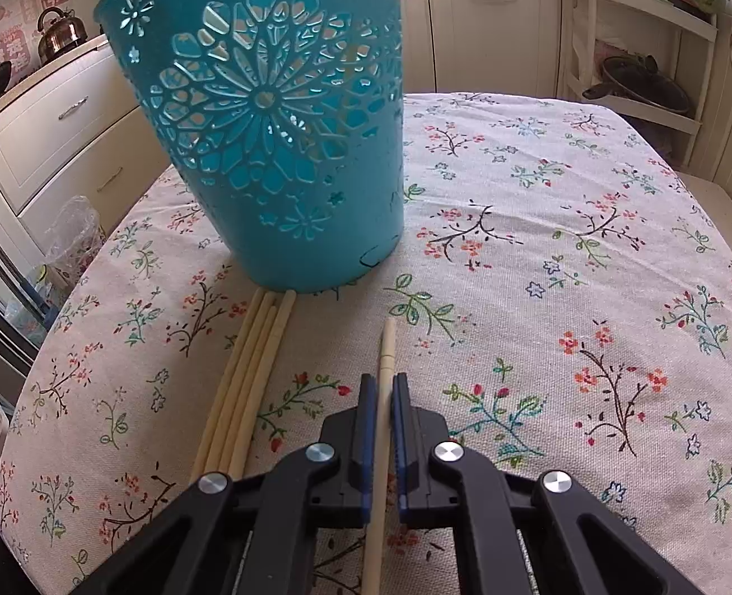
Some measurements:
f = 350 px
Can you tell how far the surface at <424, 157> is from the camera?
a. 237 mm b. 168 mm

a. 237 mm

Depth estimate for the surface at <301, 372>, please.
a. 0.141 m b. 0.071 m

a. 0.141 m

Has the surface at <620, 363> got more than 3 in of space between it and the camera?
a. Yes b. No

a. Yes

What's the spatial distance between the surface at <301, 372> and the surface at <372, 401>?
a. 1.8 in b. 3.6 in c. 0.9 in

a. 1.8 in

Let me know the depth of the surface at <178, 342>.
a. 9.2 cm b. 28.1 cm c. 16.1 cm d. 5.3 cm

c. 16.1 cm

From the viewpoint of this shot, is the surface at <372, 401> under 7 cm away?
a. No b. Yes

a. No

